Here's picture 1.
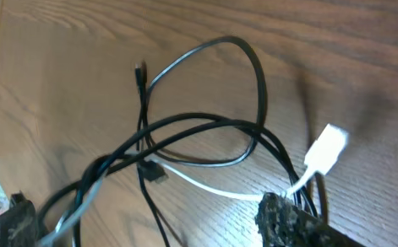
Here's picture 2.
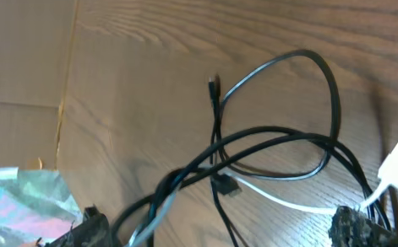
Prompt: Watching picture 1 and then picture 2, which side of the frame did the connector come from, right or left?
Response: left

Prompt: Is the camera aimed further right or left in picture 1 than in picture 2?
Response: right

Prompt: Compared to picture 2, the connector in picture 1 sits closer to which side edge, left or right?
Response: left

